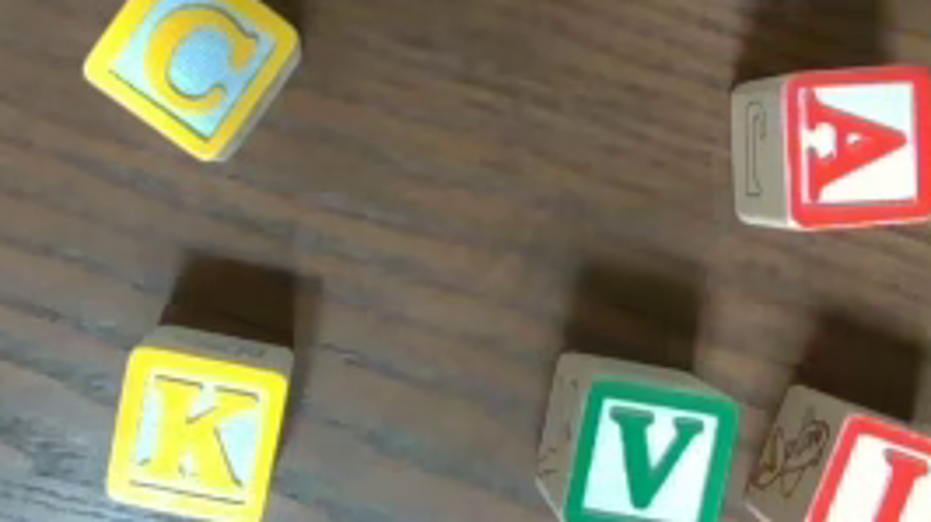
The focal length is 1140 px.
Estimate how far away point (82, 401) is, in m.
0.242
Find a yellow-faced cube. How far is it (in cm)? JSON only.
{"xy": [194, 57], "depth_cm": 20.8}
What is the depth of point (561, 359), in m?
0.241
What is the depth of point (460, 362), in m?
0.245
